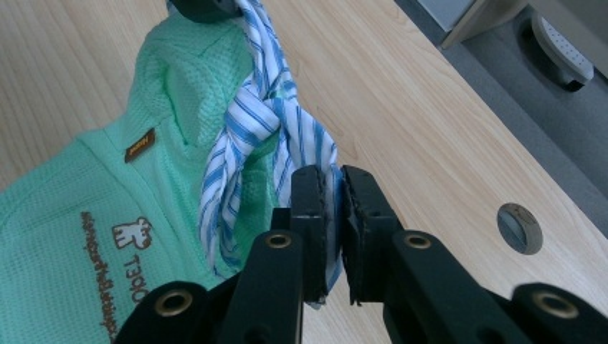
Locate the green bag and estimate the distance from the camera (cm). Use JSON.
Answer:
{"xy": [78, 208], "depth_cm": 19.9}

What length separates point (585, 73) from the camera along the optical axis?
48.86 inches

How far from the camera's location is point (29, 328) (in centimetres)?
17.0

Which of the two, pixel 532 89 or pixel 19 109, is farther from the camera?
pixel 532 89

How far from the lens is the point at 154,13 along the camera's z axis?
0.287m

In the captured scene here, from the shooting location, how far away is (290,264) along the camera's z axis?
6.3cm

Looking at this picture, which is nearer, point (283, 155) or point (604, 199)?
point (283, 155)

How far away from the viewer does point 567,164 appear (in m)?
1.112

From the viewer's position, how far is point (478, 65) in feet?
4.054

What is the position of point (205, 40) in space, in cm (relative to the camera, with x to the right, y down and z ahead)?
(-3.7, -5.1, 11.9)

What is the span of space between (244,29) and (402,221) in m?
0.204

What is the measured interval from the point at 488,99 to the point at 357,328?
1215mm

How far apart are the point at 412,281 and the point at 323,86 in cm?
25.8

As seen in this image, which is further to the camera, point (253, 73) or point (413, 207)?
point (413, 207)

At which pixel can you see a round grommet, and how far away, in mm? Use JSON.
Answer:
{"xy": [521, 228], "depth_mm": 284}

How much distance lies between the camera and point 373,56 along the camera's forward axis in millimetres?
331

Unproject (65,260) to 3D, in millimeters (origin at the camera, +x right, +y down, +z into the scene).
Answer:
(-143, 53, 186)

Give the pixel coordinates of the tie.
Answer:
(254, 121)

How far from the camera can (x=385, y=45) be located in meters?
0.344

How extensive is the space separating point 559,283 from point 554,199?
8.3 cm
